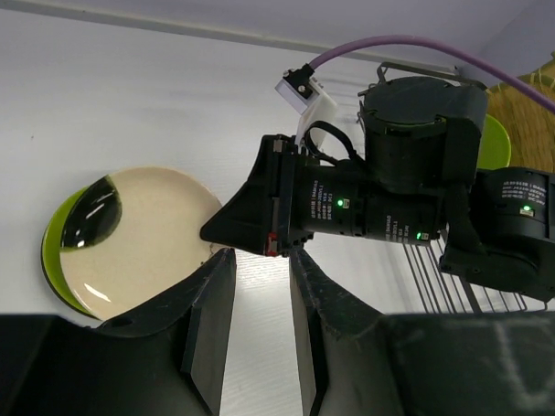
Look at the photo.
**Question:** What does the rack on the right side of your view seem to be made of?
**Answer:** Metal wire

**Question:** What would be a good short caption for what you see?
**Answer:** Robot arm reaching for stacked plates

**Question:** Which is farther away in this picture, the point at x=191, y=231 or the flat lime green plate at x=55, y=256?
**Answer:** point at x=191, y=231

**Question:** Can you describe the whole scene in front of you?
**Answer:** A black robot arm with small green lights reaches in from the right, its gripper at the edge of a cream plate with a dark patch. The plate rests over a lime green one on a white surface, and a rack with another green item stands behind the arm. My own dark gripper fingers are visible along the bottom.

